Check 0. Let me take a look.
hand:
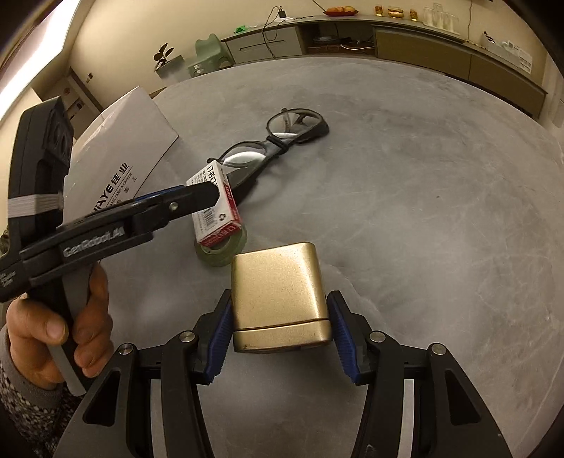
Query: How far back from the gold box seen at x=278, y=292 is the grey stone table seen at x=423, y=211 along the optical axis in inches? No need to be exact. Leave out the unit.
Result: 2
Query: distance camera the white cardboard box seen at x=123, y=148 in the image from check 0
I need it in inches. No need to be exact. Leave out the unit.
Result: 9
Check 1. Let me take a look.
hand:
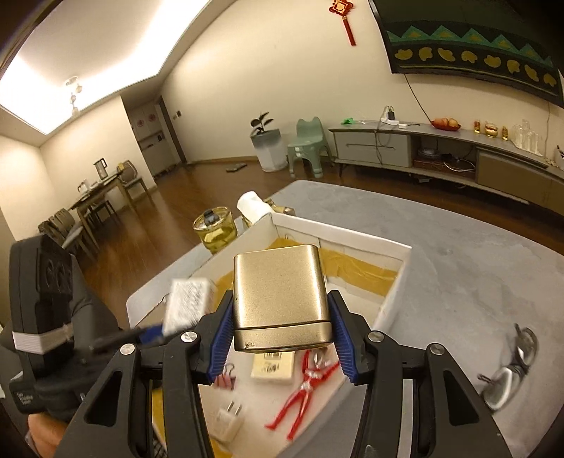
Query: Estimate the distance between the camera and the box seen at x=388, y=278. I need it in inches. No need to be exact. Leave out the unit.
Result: 10
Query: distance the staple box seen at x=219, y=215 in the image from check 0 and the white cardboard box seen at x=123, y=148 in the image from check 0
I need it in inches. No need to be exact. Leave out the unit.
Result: 8
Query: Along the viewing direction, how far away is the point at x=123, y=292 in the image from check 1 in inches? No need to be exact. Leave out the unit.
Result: 53
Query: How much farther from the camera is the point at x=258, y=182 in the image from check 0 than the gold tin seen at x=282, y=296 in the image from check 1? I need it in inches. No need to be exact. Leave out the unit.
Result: 4
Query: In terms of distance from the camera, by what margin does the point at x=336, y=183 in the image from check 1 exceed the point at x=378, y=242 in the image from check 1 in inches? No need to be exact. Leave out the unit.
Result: 58
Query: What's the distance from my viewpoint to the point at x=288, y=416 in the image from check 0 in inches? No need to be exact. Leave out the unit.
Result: 4
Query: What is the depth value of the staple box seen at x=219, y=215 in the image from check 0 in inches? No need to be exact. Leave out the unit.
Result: 6
